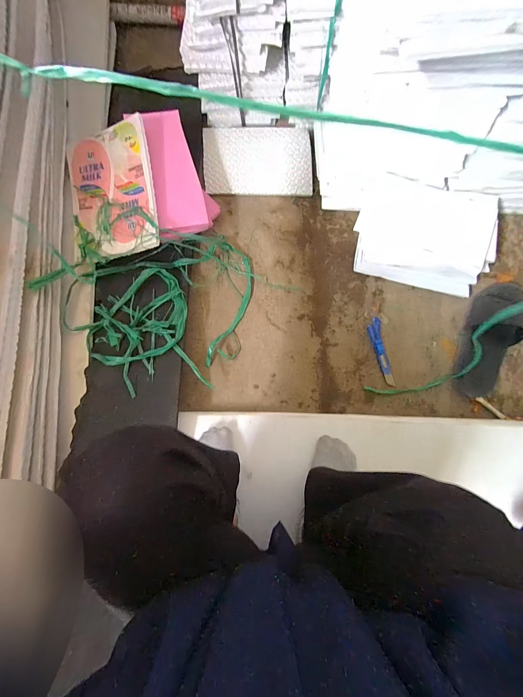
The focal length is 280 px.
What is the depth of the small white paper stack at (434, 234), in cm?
63.5
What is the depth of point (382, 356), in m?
0.651
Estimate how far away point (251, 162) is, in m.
0.703
